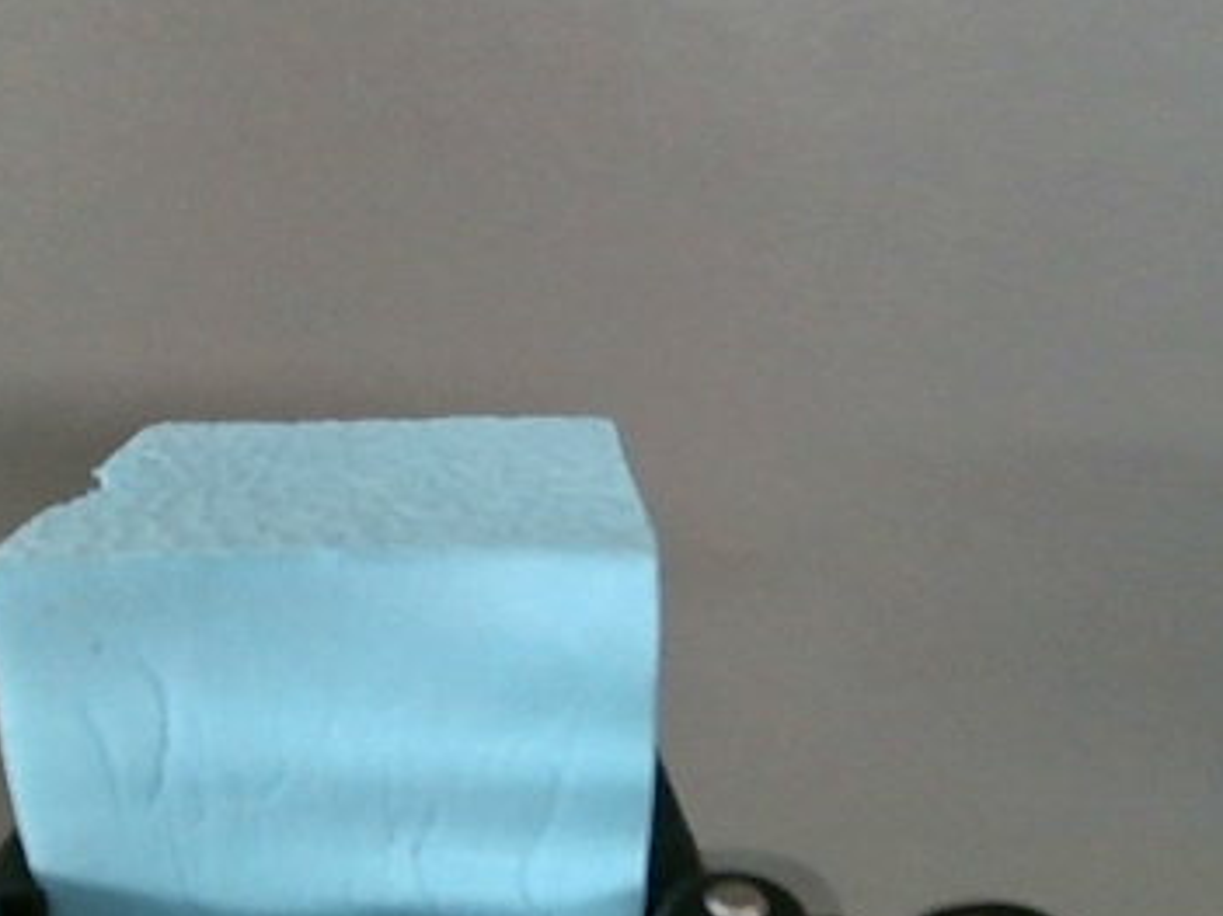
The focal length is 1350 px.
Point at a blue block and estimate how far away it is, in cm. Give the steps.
Location: (325, 670)
Edges: (13, 797), (651, 782)
Size in the image = √((651 − 13)² + (797 − 782)²) = 638 px
True size ≈ 5.7 cm
Distance from the camera = focal length × true size / size in the image = 1350 × 5.7 / 638 = 12.1 cm
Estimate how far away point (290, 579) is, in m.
0.114
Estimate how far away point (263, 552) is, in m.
0.114
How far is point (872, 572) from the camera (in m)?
0.368
